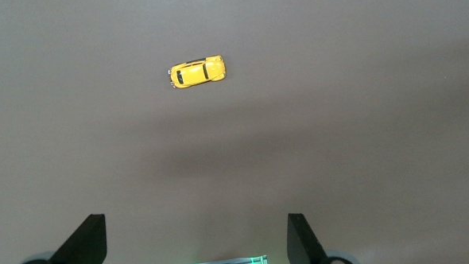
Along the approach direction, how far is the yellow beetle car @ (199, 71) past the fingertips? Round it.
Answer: 42 cm
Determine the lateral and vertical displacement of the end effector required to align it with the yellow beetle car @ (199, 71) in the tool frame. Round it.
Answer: left by 2 cm, up by 8 cm
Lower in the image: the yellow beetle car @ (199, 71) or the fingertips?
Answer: the fingertips
